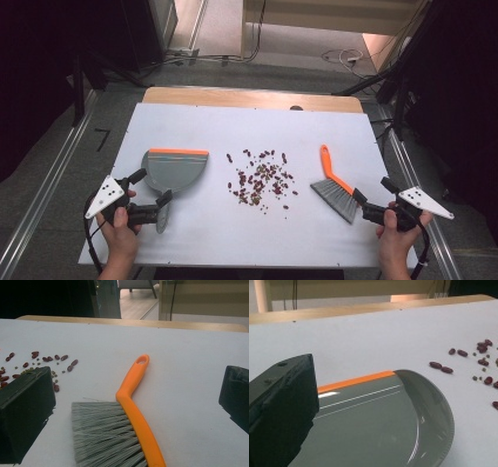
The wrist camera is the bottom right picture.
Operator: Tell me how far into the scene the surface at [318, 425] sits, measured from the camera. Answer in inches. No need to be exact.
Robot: 9
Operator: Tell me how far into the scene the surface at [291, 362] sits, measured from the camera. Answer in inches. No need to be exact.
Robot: 3
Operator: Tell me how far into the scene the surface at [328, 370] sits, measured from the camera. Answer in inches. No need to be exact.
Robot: 12
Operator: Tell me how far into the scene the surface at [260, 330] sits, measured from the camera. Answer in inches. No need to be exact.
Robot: 15
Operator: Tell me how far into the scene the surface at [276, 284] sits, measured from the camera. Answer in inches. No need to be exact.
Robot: 57
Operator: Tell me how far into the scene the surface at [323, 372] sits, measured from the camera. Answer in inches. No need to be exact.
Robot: 12
